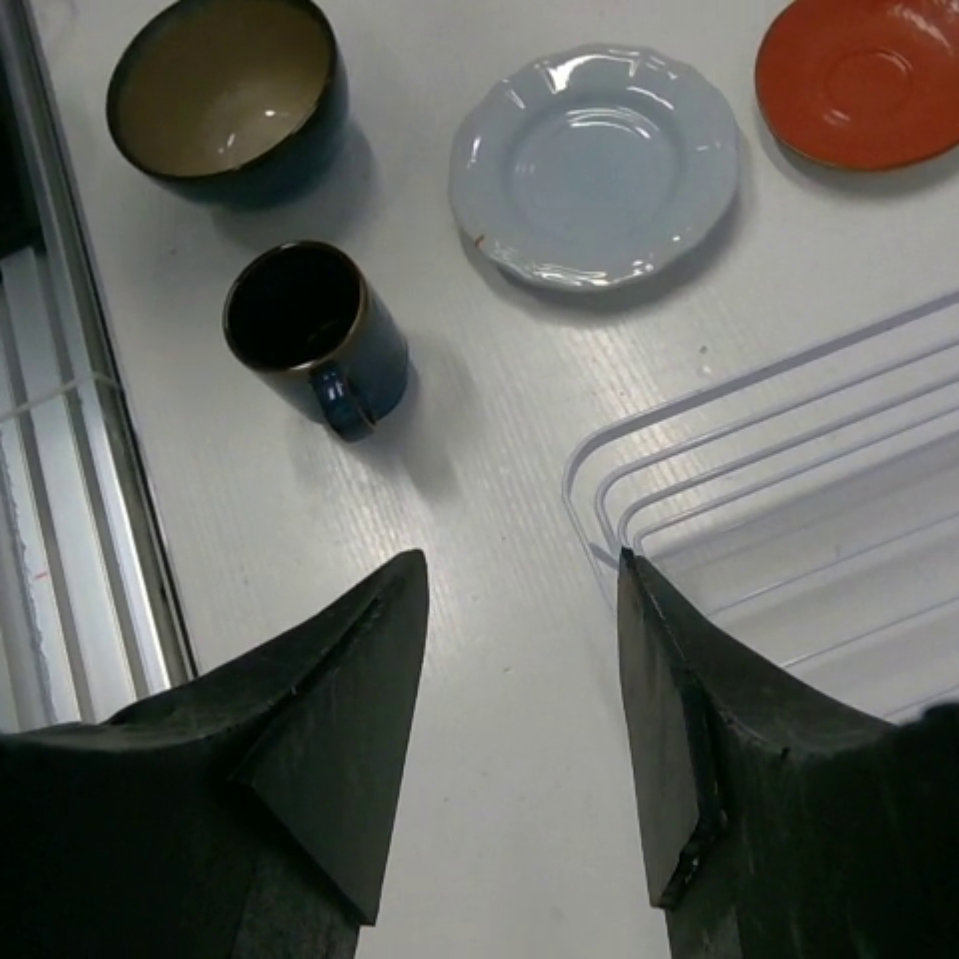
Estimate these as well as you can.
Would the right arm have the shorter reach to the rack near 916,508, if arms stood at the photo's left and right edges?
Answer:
Yes
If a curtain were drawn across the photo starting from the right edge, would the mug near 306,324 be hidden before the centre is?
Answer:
No
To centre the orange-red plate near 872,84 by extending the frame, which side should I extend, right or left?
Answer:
Right
